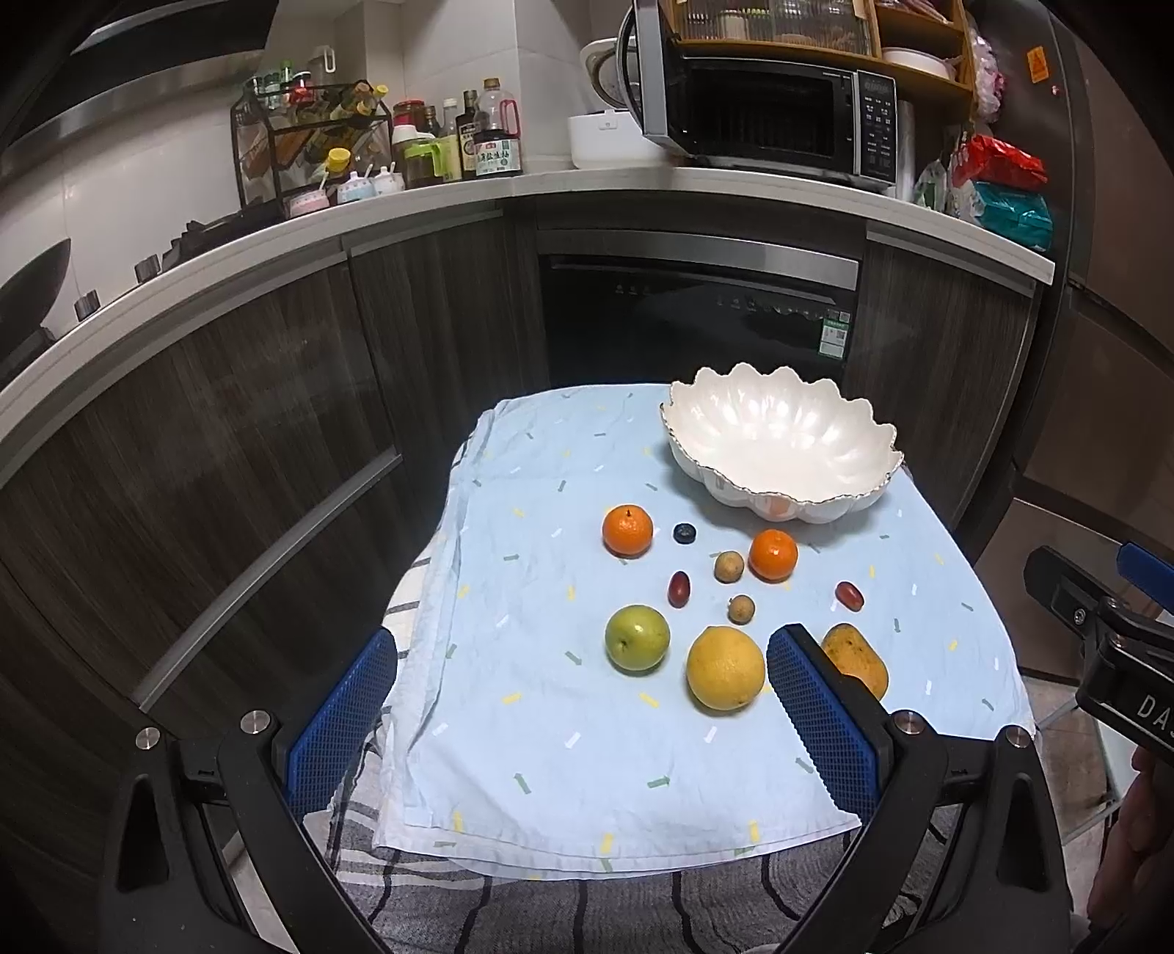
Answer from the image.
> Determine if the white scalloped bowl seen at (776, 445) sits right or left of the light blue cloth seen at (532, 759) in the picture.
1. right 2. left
1.
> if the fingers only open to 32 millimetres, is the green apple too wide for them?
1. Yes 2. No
1.
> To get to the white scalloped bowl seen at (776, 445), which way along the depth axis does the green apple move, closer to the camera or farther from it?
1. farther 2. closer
1.
